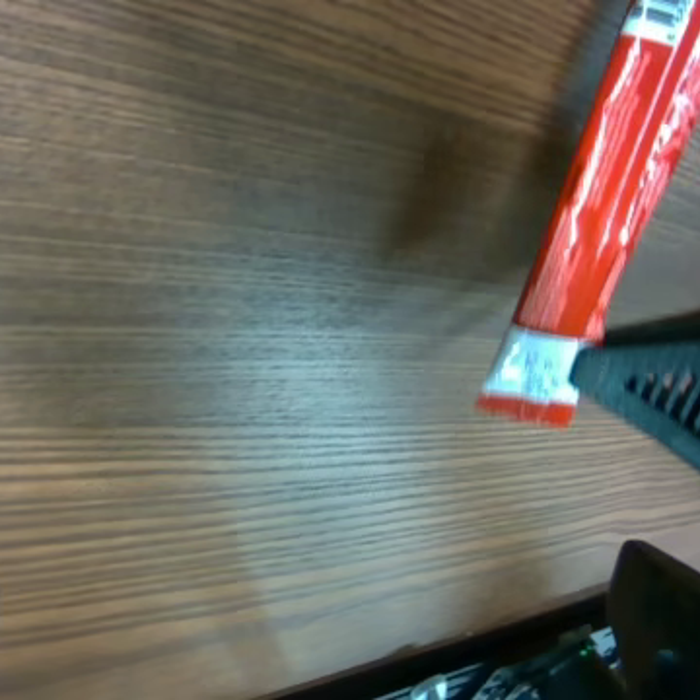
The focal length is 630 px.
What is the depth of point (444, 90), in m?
0.180
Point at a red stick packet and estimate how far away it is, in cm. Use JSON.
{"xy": [681, 32], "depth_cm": 15.5}
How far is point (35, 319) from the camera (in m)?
0.168
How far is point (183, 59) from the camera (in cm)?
14.5
